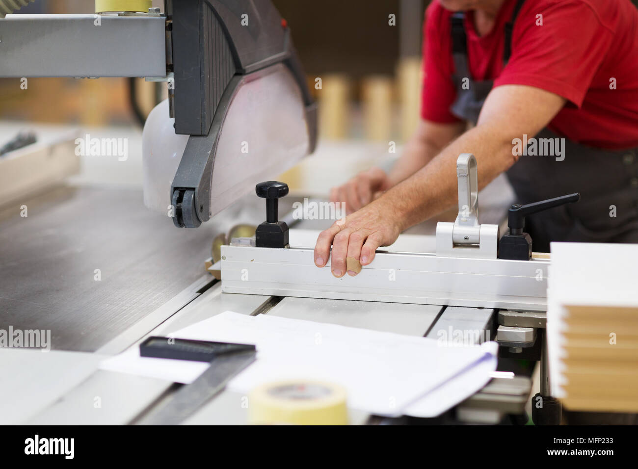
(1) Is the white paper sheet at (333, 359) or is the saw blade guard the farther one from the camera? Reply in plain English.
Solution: Farther: the saw blade guard
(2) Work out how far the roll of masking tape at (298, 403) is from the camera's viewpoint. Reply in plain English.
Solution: It's 1.36 m away.
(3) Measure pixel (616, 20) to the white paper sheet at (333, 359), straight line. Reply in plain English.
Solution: That's roughly 1.05 m.
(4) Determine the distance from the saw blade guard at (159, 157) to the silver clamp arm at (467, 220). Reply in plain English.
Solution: It comes to 0.51 m.
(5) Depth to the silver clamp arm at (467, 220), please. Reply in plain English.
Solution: 1.77 m from the camera.
